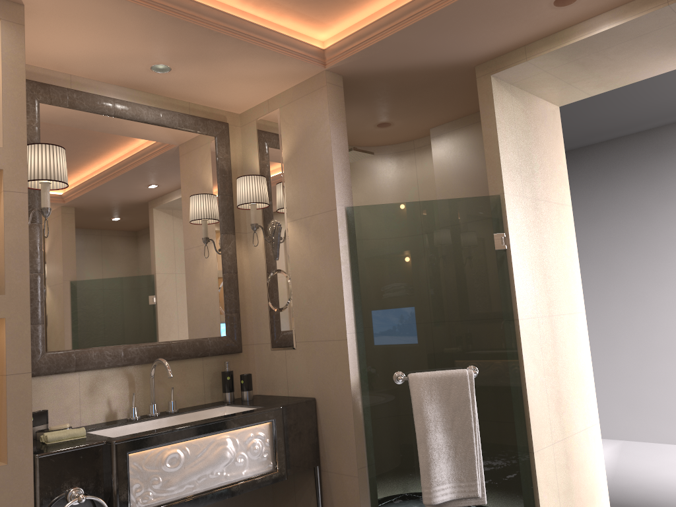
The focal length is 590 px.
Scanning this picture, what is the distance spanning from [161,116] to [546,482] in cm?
268

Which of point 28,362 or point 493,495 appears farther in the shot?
point 493,495

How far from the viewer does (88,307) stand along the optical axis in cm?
269

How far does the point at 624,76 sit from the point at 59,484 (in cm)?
328

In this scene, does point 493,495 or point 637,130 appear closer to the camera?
point 637,130

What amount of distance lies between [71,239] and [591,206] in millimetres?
4451

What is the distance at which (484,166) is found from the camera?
3747 millimetres

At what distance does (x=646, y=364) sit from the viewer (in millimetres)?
4996

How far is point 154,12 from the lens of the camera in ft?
7.59

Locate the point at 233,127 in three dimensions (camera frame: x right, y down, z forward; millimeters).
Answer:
(-615, -743, 3441)

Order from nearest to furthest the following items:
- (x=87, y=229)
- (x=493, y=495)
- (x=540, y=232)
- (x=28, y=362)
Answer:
1. (x=28, y=362)
2. (x=87, y=229)
3. (x=540, y=232)
4. (x=493, y=495)

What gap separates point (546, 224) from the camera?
3226 mm

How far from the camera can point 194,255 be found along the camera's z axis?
3117 millimetres

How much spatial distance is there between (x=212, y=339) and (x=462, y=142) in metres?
2.05

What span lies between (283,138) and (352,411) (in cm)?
149

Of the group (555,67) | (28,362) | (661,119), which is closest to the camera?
(28,362)

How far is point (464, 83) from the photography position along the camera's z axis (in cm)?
330

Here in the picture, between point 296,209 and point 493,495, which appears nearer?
point 296,209

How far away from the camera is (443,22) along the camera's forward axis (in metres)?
2.58

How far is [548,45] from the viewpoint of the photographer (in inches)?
110

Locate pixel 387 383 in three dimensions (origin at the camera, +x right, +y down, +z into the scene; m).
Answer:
(0.51, 1.33, 5.97)

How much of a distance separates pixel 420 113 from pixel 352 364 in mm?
1753

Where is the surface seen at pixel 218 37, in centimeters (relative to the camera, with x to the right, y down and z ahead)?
(-52, -94, 256)
